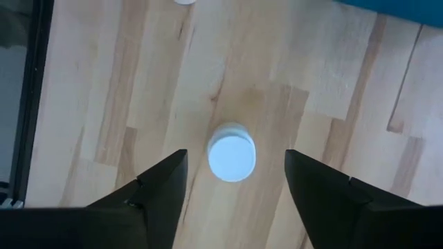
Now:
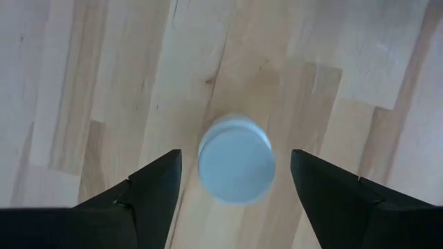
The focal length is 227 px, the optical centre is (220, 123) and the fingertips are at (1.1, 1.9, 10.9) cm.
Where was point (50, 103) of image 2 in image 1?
[97, 112]
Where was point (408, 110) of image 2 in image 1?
[356, 120]
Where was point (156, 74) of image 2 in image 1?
[174, 93]
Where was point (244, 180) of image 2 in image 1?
[238, 167]
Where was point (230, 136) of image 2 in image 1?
[228, 140]
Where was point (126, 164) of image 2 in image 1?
[151, 158]
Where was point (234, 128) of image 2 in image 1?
[230, 134]
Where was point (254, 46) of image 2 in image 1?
[245, 73]
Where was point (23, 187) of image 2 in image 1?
[75, 176]
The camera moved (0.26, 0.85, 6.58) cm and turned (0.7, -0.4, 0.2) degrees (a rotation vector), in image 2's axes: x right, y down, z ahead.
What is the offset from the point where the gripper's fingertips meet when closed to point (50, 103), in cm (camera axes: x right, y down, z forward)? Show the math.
In image 1: (97, 112)
Lens distortion: small
Without the rotation = (97, 112) rotated by (-0.7, 0.4, -0.2) degrees = (99, 115)
Shift in x = 99 − 50 = 49 px
Pixels from centre = 99 − 220 = -121 px
Depth = (focal length × move right − pixels from centre × move ahead) ÷ shift = (227 × 0.26 − (-121) × 6.58) ÷ 49 = (59.02 − (-796.18)) ÷ 49 = 855.2 ÷ 49 = 17.5 cm
Right of the camera ≈ -13.3 cm
Down from the camera ≈ -1.6 cm
Offset = (right, down, depth) − fingertips = (-13.3, -1.6, 17.5) − (1.1, 1.9, 10.9) = (-14.4, -3.5, 6.6) cm
If I closed now, would that point be between the fingertips? no
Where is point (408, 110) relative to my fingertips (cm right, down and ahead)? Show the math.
In image 1: (356, 120)
Lens distortion: small
Without the rotation = (356, 120) rotated by (-0.7, 0.4, -0.2) degrees = (358, 122)
Shift in x = 358 − 408 = -50 px
Pixels from centre = 358 − 220 = 138 px
Depth = (focal length × move right − pixels from centre × move ahead) ÷ shift = (227 × 0.26 − 138 × 6.58) ÷ (-50) = (59.02 − 908.04) ÷ (-50) = -849.02 ÷ (-50) = 17.0 cm
Right of the camera ≈ 14.3 cm
Down from the camera ≈ -1.0 cm
Offset = (right, down, depth) − fingertips = (14.3, -1.0, 17.0) − (1.1, 1.9, 10.9) = (13.2, -2.9, 6.1) cm
If I closed now, would that point be between the fingertips? no
